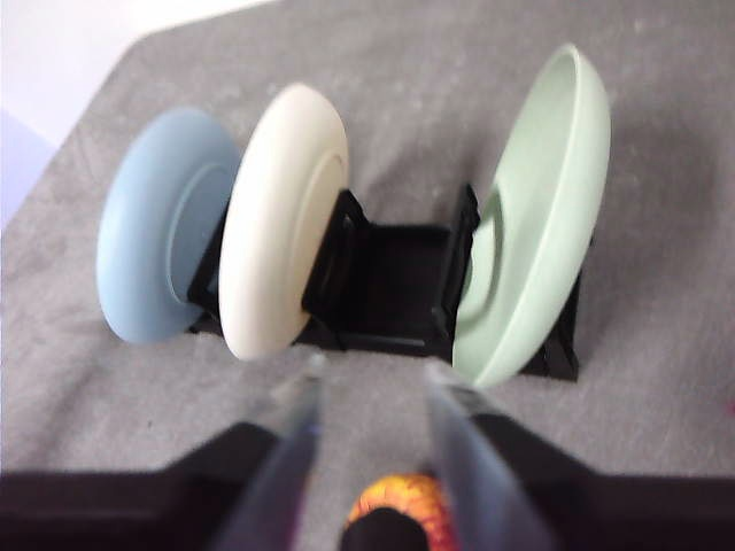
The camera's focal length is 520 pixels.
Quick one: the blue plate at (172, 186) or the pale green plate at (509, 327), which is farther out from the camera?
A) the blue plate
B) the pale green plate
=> A
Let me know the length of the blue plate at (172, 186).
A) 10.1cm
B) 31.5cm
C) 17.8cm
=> C
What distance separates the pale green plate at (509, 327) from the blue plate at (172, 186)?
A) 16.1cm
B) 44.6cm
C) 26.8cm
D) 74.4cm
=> C
